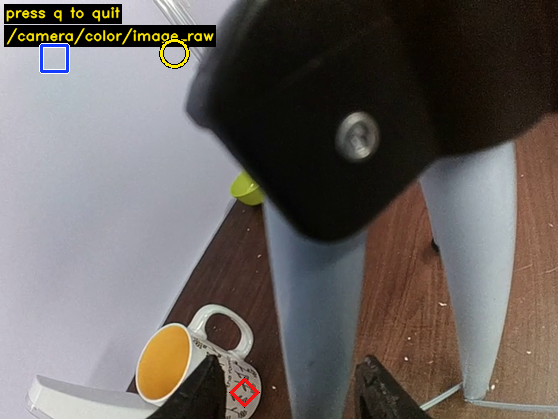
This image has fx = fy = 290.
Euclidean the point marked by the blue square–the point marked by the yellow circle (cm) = 29
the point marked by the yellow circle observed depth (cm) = 59
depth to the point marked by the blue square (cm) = 37
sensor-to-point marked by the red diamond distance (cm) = 27
